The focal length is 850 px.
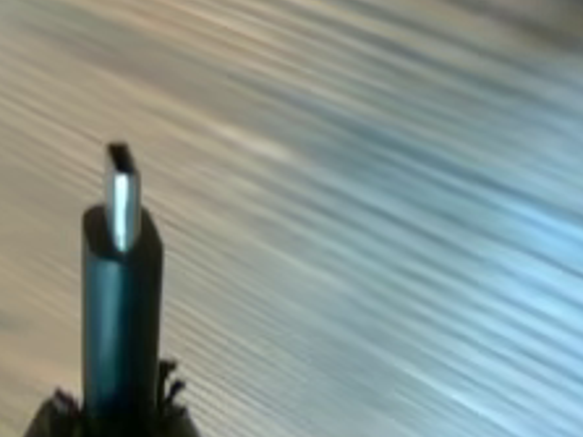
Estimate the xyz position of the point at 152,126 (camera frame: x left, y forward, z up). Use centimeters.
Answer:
(2.5, 14.8, 1.6)

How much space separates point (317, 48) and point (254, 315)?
2.16 inches

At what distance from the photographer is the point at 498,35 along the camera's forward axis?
11.3 cm

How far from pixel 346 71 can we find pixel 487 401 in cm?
5.7

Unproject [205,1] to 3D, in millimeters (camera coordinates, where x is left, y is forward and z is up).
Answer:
(13, 130, 34)

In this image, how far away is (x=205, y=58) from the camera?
0.14 m

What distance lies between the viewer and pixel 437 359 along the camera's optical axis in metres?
0.14

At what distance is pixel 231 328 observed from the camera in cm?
16.3

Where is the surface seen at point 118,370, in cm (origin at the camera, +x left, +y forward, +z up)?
(1.7, 8.4, -1.5)

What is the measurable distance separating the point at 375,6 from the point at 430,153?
0.074 feet

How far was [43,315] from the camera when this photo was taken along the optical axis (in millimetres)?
192

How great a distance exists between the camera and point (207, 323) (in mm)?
166

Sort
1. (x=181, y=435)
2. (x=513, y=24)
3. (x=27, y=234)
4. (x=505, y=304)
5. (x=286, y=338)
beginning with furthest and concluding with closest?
1. (x=27, y=234)
2. (x=286, y=338)
3. (x=505, y=304)
4. (x=513, y=24)
5. (x=181, y=435)

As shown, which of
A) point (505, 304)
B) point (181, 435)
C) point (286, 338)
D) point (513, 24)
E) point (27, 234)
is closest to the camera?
point (181, 435)

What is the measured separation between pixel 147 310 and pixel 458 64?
57 mm

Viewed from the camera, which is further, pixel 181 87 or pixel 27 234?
pixel 27 234

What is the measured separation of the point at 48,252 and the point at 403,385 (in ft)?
0.26

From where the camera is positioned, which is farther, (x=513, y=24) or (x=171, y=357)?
(x=171, y=357)

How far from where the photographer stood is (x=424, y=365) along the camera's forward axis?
145mm

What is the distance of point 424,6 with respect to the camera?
0.12 meters

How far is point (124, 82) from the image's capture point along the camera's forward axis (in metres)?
0.15

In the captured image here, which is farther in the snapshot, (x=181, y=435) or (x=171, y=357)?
(x=171, y=357)
